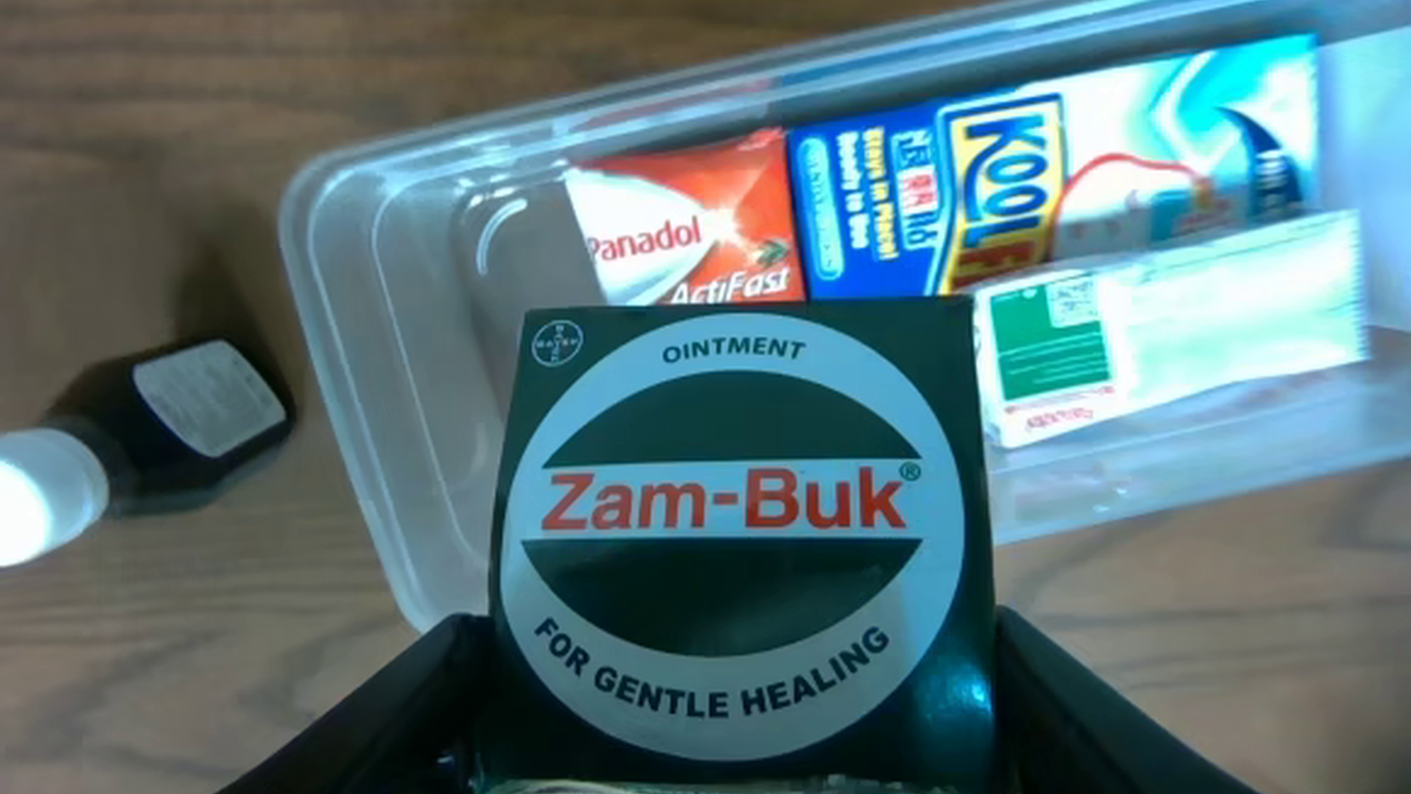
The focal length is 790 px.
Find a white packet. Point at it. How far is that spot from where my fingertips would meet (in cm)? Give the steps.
Where the fingertips would meet: at (703, 654), depth: about 9.5 cm
White packet: at (1118, 333), depth: about 24.0 cm
Forward = object depth - fingertip depth = 24.0 - 9.5 = 14.5 cm
Right of the fingertips: about 12.5 cm
Down from the fingertips: about -4.6 cm
Straight-line distance = sqrt(forward^2 + right^2 + down^2) = sqrt(14.5^2 + 12.5^2 + (-4.6)^2) = 19.7 cm
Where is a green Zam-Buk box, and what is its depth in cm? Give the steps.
Location: (744, 605)
Opposite edges: (496, 548), (989, 548)
Apparent size = 989 - 496 = 493 px
Physical size: about 5.4 cm
Depth = focal length * physical size / apparent size = 790 * 5.4 / 493 = 8.7 cm
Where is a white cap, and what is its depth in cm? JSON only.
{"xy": [15, 491], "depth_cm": 18.2}
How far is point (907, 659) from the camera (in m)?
0.08
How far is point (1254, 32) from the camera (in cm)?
25.4
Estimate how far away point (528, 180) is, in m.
0.28
